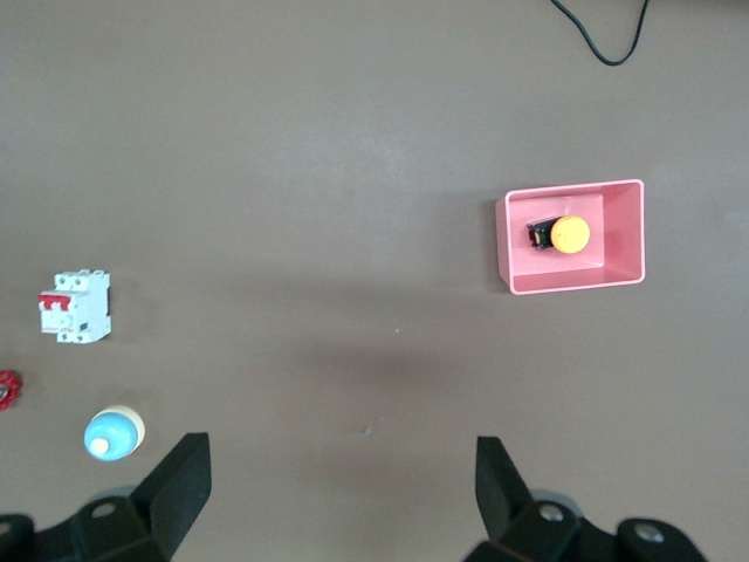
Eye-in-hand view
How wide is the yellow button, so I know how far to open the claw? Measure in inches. 1.5 in.
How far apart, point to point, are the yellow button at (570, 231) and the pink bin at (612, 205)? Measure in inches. 3.9 in.
